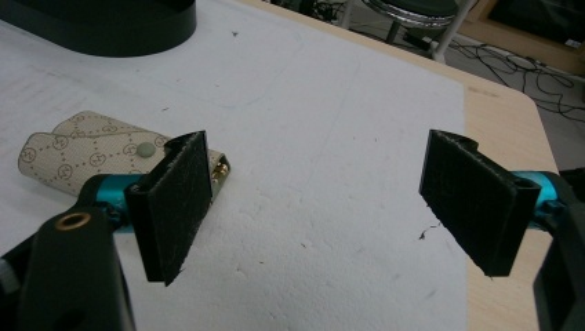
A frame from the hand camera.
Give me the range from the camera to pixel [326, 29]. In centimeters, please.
41.5 cm.
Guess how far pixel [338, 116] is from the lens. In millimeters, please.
280 mm.
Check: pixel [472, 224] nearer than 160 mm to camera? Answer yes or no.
Yes.
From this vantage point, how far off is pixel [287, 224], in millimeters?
197 mm.
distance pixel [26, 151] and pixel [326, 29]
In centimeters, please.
36.4 cm.
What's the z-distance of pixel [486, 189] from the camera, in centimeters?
7.8 cm.
